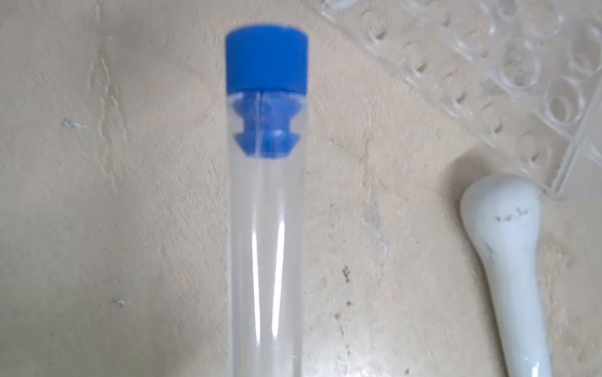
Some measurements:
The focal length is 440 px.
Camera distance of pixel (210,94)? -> 15 centimeters
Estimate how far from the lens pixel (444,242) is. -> 17 centimeters
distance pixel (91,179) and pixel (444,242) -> 13 centimeters
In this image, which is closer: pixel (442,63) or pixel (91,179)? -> pixel (91,179)
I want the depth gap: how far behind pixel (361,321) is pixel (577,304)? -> 3 centimeters
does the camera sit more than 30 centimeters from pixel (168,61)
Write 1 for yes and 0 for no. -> 0
